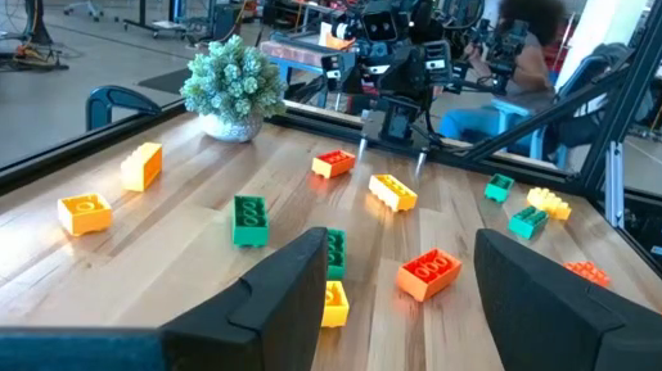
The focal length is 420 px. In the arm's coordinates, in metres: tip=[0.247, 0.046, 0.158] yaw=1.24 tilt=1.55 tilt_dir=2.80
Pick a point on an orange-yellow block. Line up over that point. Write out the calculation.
Orange-yellow block: at (82, 209)
Spot straight below the gripper: below the picture
Offset right in the picture ~ -0.238 m
Offset up in the picture ~ 0.232 m
Picture right, in the arm's axes = (cos(yaw), sin(yaw)) = (cos(1.24), sin(1.24)) = (0.325, 0.946)
Picture up, in the arm's axes = (-sin(yaw), cos(yaw)) = (-0.946, 0.325)
Move = offset right * picture right + offset up * picture up = -0.238 * (0.325, 0.946) + 0.232 * (-0.946, 0.325) = (-0.297, -0.150) m
New position = tip + move = (0.247, 0.046) + (-0.297, -0.150) = (-0.050, -0.104) m
Length of the move = sqrt((-0.297)**2 + (-0.150)**2) = 0.333 m
Lined up before the move (within 0.02 m)? 0.333 >= 0.02, so no
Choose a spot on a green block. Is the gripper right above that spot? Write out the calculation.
Green block: at (248, 204)
Spot straight below the gripper: below the picture
Offset right in the picture ~ -0.110 m
Offset up in the picture ~ 0.301 m
Picture right, in the arm's axes = (cos(yaw), sin(yaw)) = (cos(1.24), sin(1.24)) = (0.325, 0.946)
Picture up, in the arm's axes = (-sin(yaw), cos(yaw)) = (-0.946, 0.325)
Move = offset right * picture right + offset up * picture up = -0.110 * (0.325, 0.946) + 0.301 * (-0.946, 0.325) = (-0.320, -0.006) m
New position = tip + move = (0.247, 0.046) + (-0.320, -0.006) = (-0.073, 0.040) m
Length of the move = sqrt((-0.320)**2 + (-0.006)**2) = 0.320 m
Lined up (within 0.02 m)? 0.320 >= 0.02, so no
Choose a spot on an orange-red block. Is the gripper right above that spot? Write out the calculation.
Orange-red block: at (426, 275)
Spot straight below the gripper: below the picture
Offset right in the picture ~ 0.075 m
Offset up in the picture ~ 0.236 m
Picture right, in the arm's axes = (cos(yaw), sin(yaw)) = (cos(1.24), sin(1.24)) = (0.325, 0.946)
Picture up, in the arm's axes = (-sin(yaw), cos(yaw)) = (-0.946, 0.325)
Move = offset right * picture right + offset up * picture up = 0.075 * (0.325, 0.946) + 0.236 * (-0.946, 0.325) = (-0.199, 0.148) m
New position = tip + move = (0.247, 0.046) + (-0.199, 0.148) = (0.048, 0.194) m
Length of the move = sqrt((-0.199)**2 + 0.148**2) = 0.248 m
Lined up (within 0.02 m)? 0.248 >= 0.02, so no
